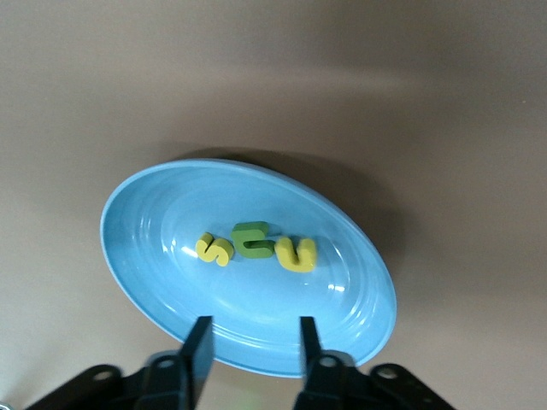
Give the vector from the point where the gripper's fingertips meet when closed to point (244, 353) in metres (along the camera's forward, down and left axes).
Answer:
(0.105, 0.056, 0.016)

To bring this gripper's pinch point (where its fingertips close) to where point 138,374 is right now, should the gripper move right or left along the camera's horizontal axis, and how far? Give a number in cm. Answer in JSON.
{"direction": "left", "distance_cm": 3.9}

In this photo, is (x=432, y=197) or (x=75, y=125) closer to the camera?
(x=432, y=197)

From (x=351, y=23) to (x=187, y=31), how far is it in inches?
2.88

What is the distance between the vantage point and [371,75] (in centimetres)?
14.1

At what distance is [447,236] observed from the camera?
177 mm

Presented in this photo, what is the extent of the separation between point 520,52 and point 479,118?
0.03 meters

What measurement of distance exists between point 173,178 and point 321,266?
0.10 meters

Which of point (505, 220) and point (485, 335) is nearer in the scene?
point (505, 220)

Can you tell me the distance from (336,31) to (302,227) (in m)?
0.10

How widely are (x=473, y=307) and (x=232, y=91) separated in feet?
0.62

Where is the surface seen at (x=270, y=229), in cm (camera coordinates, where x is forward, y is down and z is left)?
(20.0, 1.2, 0.3)

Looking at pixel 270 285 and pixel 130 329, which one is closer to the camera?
pixel 270 285

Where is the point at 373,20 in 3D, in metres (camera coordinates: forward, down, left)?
(0.129, -0.074, -0.038)

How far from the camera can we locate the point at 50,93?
19.0 centimetres

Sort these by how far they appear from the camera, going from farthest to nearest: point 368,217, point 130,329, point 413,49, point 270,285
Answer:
point 130,329
point 270,285
point 368,217
point 413,49

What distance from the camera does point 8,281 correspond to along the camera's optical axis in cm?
34.7

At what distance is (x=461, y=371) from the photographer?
0.24 metres

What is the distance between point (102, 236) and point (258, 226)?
0.10 m

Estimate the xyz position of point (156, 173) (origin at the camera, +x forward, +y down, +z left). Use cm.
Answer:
(17.6, -1.9, 6.4)

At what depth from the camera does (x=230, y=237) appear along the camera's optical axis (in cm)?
21.4

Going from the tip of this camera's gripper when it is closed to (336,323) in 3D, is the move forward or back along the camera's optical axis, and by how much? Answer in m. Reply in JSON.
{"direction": "forward", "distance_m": 0.064}

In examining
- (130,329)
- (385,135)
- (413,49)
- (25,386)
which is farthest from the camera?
(25,386)

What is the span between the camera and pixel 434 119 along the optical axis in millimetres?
145

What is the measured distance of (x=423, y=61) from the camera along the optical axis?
0.13 metres

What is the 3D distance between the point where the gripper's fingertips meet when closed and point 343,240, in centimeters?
6.8

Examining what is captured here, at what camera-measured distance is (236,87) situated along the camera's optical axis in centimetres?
16.0
